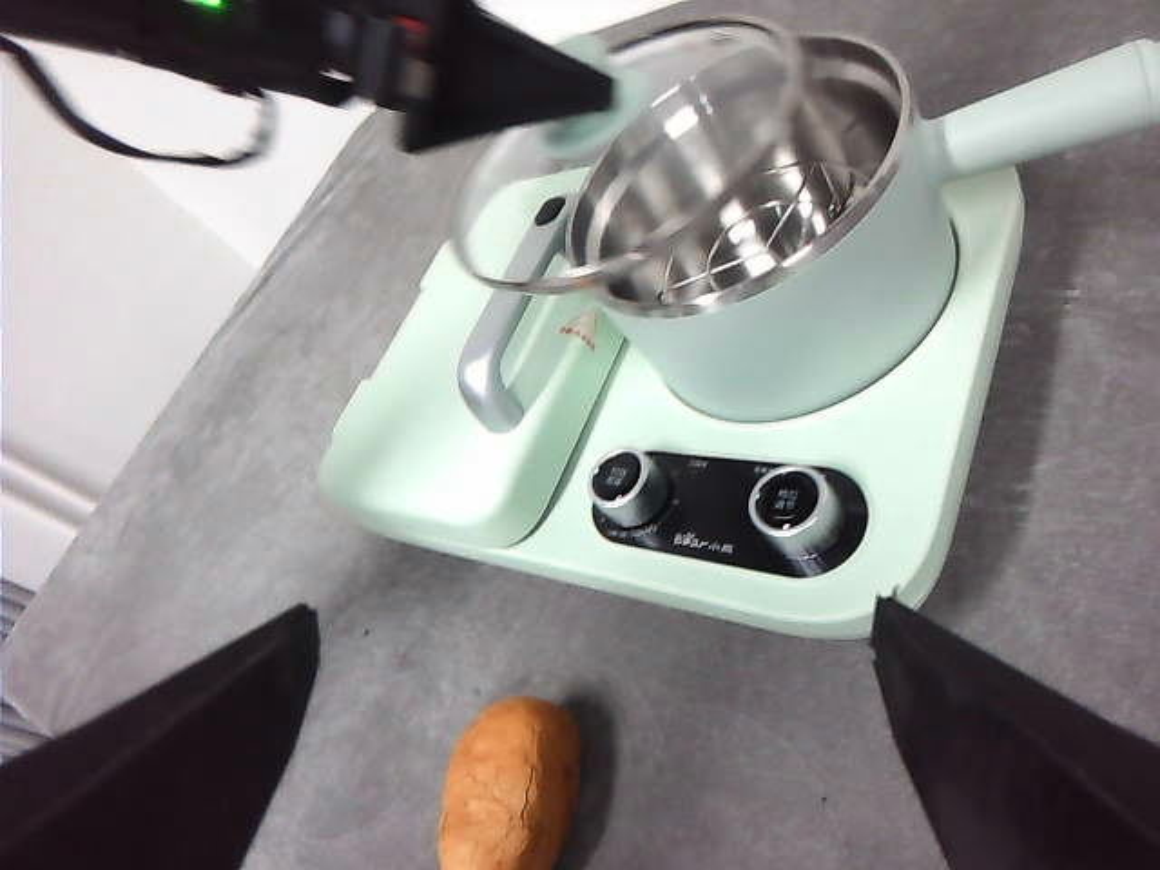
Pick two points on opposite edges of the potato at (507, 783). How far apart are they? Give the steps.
True span ≈ 6.0 cm
Edges: (444, 783), (577, 783)
Apparent span = 577 - 444 = 133 px
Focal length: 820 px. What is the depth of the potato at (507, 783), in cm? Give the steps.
Distance from the camera = focal length * true span / apparent span = 820 * 6.0 / 133 = 37.0 cm
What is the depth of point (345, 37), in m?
0.294
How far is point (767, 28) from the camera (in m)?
0.353
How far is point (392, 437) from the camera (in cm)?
47.1
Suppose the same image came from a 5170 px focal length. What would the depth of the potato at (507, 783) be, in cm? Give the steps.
Distance from the camera = focal length * true span / apparent span = 5170 * 6.0 / 133 = 233.2 cm
